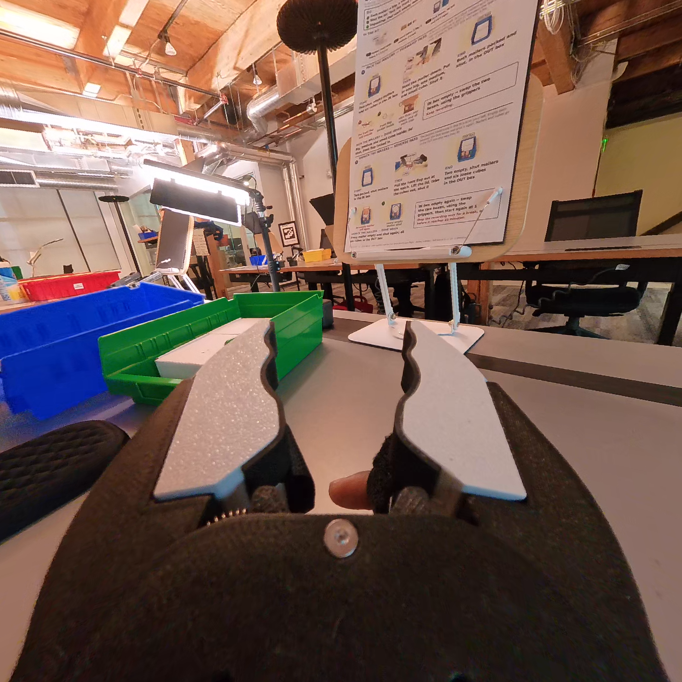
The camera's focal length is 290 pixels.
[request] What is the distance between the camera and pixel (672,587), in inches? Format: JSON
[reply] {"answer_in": 6.1}
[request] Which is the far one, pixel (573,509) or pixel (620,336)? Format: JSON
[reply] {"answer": "pixel (620,336)"}
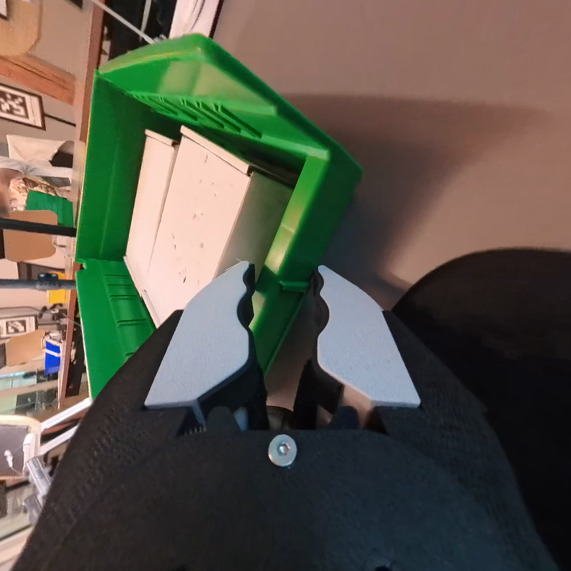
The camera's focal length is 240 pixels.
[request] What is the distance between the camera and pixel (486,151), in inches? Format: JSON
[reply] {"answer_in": 4.0}
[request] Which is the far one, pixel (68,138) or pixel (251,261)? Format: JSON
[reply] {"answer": "pixel (68,138)"}
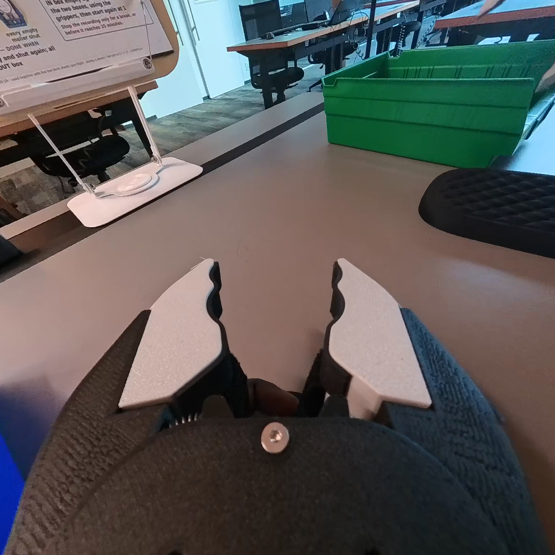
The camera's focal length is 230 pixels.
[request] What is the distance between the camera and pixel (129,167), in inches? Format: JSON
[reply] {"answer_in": 104.1}
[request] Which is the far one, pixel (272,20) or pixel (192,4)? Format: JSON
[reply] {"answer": "pixel (192,4)"}
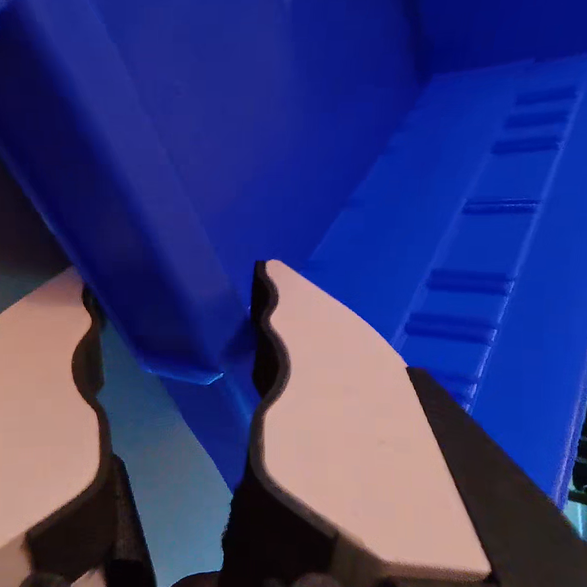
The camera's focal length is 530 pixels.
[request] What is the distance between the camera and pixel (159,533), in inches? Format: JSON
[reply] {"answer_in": 6.7}
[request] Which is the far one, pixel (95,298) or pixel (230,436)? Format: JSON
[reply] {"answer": "pixel (230,436)"}
